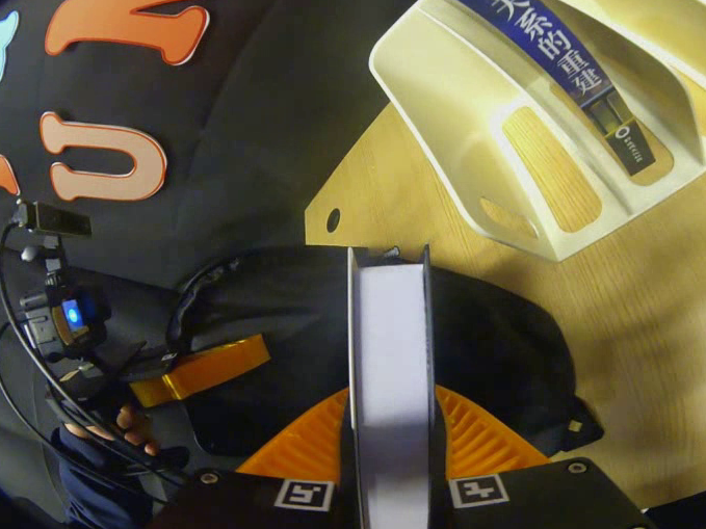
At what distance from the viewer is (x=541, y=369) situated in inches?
8.96

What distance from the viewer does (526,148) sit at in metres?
0.305

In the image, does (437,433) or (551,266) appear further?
(551,266)

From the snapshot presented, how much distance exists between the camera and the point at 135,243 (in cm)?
71.7

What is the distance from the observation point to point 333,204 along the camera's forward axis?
0.711m

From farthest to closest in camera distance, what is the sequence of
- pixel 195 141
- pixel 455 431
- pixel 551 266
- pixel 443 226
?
pixel 195 141 → pixel 443 226 → pixel 551 266 → pixel 455 431

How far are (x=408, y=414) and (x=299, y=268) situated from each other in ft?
0.715

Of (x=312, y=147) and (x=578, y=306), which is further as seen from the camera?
(x=312, y=147)

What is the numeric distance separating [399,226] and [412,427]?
40.1 cm

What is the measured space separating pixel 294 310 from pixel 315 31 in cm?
45.8

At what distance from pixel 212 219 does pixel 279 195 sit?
0.577ft

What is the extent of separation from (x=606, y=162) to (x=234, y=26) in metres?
0.516

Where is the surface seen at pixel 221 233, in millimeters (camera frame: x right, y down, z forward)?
(-331, -87, 793)

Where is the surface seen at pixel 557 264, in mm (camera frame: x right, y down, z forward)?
(187, 1, 264)

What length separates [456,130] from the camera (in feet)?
0.949

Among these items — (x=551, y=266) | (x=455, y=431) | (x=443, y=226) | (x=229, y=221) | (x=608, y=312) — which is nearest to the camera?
(x=455, y=431)

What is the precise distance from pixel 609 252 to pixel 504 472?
0.245m

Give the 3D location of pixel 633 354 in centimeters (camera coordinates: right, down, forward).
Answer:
(21.9, 8.4, 18.4)

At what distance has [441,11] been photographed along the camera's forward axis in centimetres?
21.9

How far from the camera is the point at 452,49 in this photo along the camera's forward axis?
0.861 ft

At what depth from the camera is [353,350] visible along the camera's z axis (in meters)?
0.136

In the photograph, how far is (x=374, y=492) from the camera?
0.105 m

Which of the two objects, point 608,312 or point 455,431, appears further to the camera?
point 608,312
